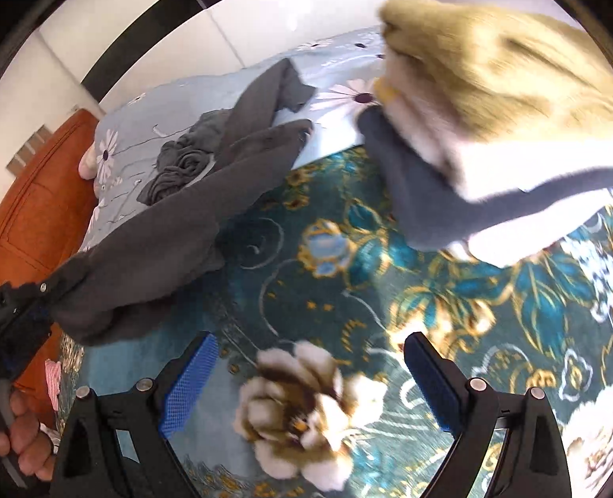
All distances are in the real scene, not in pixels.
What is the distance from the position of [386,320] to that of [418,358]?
4.95 inches

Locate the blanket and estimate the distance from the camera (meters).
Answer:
(350, 271), 0.254 meters

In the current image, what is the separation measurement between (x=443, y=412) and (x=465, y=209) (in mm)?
147

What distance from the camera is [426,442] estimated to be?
0.445 feet

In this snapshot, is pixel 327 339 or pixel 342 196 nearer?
pixel 327 339

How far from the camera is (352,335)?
8.56 inches

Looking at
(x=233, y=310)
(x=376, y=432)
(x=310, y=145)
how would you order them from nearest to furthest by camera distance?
1. (x=376, y=432)
2. (x=233, y=310)
3. (x=310, y=145)

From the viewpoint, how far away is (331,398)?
0.632 ft

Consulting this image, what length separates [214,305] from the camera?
1.045 feet

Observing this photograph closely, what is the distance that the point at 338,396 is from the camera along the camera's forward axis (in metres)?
0.19

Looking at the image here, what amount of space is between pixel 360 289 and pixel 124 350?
1.692 ft

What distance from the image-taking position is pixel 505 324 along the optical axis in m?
0.16

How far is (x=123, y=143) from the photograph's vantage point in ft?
2.43

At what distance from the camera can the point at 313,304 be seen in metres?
0.25

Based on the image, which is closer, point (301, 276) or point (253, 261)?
point (301, 276)

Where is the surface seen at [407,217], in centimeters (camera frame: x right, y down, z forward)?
(8.4, -2.8, 18.9)

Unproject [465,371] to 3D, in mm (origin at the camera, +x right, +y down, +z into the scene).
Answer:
(136, 102, 154)

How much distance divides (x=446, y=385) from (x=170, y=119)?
115.4 centimetres
